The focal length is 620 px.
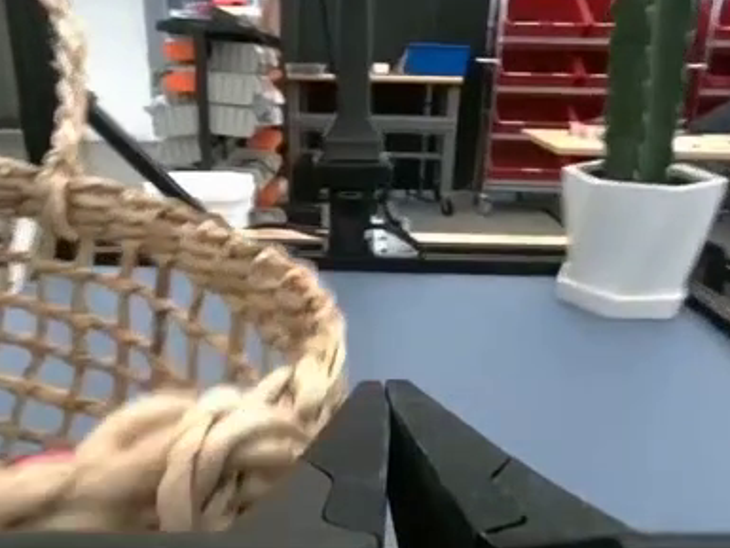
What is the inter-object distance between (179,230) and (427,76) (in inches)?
180.57

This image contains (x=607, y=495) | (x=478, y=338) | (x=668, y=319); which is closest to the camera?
(x=607, y=495)

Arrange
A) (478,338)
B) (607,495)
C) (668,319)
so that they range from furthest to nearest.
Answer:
(668,319) > (478,338) > (607,495)

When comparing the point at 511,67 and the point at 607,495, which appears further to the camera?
the point at 511,67

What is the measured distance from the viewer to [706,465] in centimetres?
40.6

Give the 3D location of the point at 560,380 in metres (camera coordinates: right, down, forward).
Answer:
(0.157, 0.086, 0.503)

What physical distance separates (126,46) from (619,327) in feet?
16.498

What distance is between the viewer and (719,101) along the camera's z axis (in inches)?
192.15

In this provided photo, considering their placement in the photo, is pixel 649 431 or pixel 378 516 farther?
pixel 649 431

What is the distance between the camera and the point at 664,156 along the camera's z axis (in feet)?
2.006

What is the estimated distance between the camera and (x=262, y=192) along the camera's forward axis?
3.183 metres

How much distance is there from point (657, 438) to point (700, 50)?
5.252 metres

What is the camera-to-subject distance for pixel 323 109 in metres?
4.291

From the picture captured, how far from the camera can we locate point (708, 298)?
647 mm

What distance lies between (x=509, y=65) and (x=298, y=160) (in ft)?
5.997

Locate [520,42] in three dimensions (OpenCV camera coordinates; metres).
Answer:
(1.117, -1.676, 4.597)

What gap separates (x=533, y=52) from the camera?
15.281 ft

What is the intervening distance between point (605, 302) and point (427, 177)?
14.610ft

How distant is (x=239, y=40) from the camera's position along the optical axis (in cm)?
281.3

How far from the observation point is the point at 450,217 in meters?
4.563

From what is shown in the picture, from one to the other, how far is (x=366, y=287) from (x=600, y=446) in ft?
1.070

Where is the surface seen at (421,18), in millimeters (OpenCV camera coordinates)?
(412, -1904, 4675)
